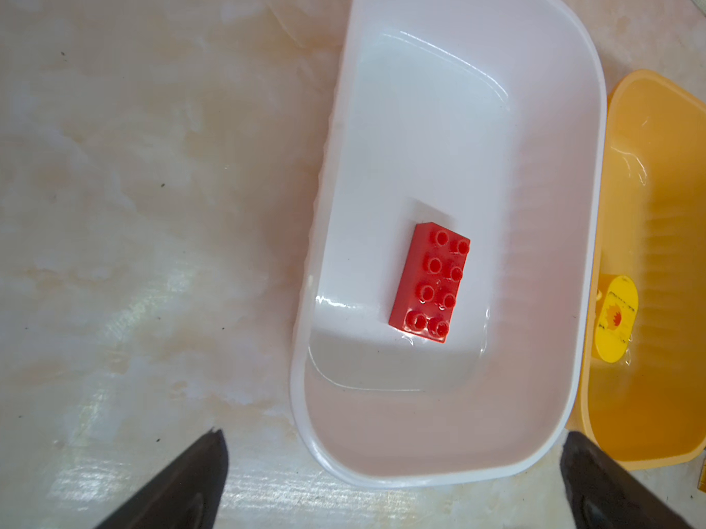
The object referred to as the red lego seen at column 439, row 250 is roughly 6 cm long.
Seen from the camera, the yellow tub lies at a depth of 29 cm.
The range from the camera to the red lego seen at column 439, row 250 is 21 cm.
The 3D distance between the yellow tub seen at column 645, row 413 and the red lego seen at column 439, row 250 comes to 23 cm.
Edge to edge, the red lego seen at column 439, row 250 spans 4 cm.
